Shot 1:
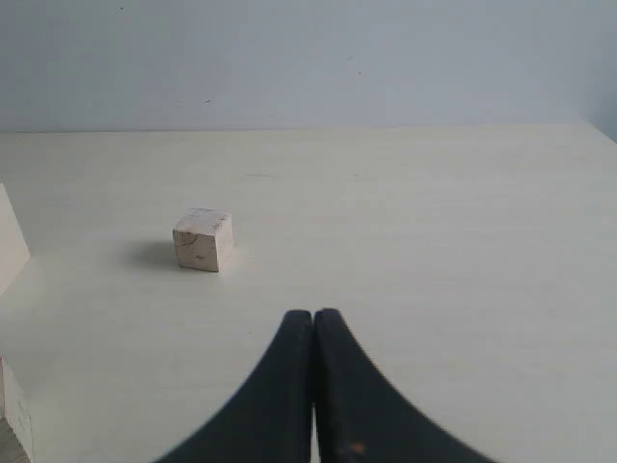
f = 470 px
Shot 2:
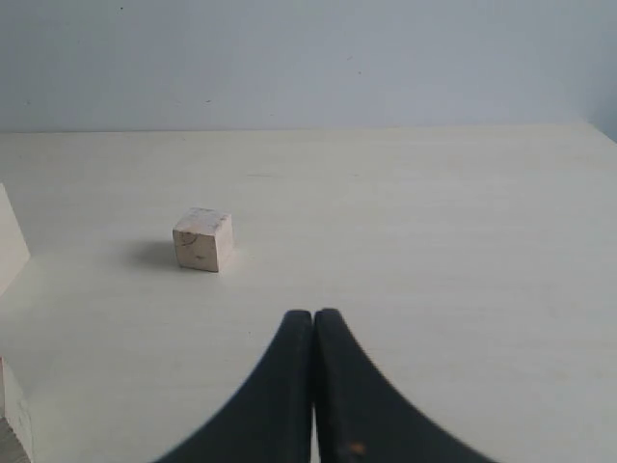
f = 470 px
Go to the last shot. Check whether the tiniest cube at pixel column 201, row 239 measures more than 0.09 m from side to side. Nope
